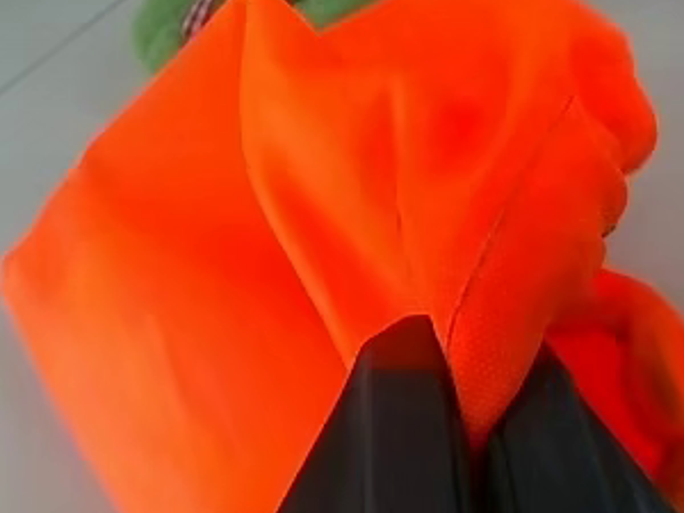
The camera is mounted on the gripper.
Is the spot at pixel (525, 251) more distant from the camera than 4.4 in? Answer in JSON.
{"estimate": false}
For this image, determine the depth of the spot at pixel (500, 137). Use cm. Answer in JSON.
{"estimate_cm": 9.6}
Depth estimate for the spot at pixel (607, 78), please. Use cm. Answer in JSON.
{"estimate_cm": 11.0}
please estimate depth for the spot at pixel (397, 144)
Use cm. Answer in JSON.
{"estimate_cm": 11.4}
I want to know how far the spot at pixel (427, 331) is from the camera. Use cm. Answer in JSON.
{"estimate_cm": 8.0}
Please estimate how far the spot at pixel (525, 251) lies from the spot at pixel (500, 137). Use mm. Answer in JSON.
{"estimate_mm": 19}
